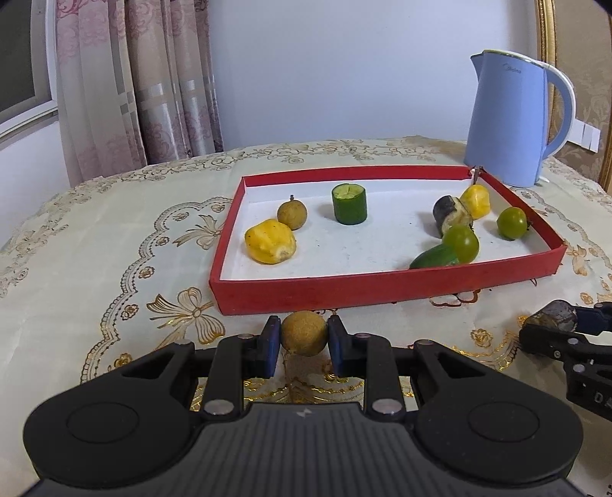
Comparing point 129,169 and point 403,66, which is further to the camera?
point 403,66

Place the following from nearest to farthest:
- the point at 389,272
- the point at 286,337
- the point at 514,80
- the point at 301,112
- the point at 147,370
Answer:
the point at 147,370 < the point at 286,337 < the point at 389,272 < the point at 514,80 < the point at 301,112

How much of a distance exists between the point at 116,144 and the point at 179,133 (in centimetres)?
23.3

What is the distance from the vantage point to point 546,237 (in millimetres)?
218

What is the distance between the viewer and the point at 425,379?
7.5cm

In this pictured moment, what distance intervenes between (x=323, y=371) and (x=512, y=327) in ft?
0.487

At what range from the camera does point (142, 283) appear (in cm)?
23.6

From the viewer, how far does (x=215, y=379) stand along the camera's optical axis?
2.81 inches

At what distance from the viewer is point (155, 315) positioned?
0.669 ft

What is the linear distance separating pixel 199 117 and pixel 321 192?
2.799 ft

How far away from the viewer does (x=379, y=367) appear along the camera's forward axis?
0.078 meters

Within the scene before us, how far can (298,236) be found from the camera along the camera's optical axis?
275 mm

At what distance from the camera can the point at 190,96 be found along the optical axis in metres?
0.887

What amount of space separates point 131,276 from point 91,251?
0.337ft

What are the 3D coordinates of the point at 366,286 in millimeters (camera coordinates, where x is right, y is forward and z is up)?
(41, 184, -21)

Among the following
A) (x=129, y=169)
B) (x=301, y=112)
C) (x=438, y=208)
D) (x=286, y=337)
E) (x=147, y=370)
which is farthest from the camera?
(x=301, y=112)

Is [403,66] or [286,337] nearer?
[286,337]

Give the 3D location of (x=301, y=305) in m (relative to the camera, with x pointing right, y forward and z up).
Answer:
(-0.002, 0.194, -0.035)

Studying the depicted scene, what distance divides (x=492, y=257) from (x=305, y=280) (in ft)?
0.634

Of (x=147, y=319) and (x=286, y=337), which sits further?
(x=147, y=319)

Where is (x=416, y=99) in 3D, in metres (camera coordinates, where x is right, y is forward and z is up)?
(0.435, 0.934, 0.601)

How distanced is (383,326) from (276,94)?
3.735ft

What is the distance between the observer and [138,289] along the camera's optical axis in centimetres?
22.9
